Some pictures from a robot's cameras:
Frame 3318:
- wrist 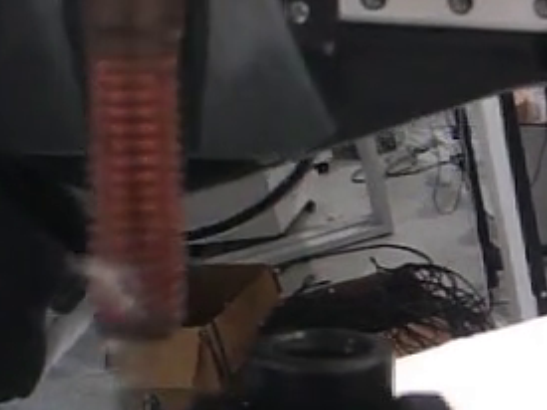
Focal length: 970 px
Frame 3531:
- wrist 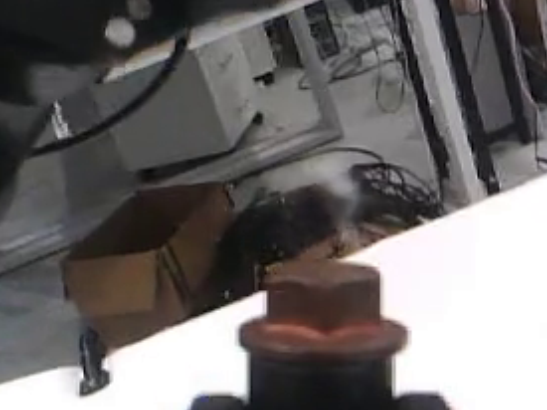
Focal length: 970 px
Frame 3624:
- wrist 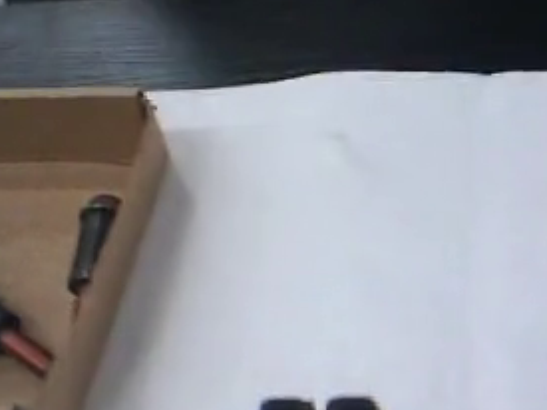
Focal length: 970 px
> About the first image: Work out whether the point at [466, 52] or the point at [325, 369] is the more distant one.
the point at [466, 52]
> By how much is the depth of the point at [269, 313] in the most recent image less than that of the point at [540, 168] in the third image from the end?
6.4 ft
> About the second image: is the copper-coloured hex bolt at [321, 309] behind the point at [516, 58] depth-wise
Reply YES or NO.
NO
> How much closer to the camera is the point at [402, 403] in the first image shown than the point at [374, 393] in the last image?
0.8 ft
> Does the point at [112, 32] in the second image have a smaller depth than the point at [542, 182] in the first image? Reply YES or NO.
YES
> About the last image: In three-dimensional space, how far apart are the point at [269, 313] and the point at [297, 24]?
0.5 ft
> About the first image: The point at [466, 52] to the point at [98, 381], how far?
7.6 ft
